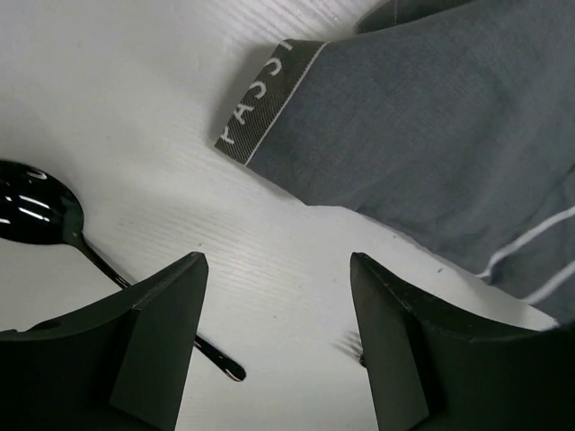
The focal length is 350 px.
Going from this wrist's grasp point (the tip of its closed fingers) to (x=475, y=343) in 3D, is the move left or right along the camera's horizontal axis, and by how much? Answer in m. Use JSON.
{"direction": "right", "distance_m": 0.032}

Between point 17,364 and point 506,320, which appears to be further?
point 506,320

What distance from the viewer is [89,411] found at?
0.068 metres

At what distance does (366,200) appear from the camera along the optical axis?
233mm

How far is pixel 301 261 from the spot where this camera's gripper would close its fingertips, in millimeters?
90

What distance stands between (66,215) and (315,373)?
0.731ft

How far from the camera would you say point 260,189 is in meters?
0.204

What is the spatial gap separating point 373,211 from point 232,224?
97 millimetres

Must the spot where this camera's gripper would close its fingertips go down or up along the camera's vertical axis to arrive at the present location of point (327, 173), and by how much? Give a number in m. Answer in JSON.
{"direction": "up", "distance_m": 0.042}

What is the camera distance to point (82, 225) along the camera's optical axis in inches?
6.68

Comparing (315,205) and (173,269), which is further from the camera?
(315,205)

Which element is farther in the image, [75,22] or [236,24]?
[236,24]

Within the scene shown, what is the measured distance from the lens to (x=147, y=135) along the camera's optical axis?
16.9 centimetres

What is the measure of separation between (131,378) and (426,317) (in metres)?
0.069

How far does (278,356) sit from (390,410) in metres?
0.183

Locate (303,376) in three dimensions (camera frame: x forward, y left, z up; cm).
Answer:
(28.6, -1.1, -12.8)

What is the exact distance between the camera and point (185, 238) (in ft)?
0.651

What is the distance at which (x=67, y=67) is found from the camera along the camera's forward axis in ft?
0.481

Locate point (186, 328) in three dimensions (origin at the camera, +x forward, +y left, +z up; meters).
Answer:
(0.122, 0.036, -0.038)

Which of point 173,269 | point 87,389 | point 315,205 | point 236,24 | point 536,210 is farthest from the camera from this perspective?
point 536,210

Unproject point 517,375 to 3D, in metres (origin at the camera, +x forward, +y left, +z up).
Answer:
(0.046, -0.030, -0.021)

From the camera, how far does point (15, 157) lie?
15.2cm

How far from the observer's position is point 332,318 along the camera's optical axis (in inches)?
10.71

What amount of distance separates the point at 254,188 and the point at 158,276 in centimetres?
9.9

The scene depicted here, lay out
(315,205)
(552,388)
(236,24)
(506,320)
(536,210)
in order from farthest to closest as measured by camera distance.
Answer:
(506,320), (536,210), (315,205), (236,24), (552,388)

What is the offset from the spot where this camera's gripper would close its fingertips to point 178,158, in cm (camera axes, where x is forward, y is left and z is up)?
(2.9, 5.1, 4.8)

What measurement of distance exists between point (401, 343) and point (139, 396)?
6.5 centimetres
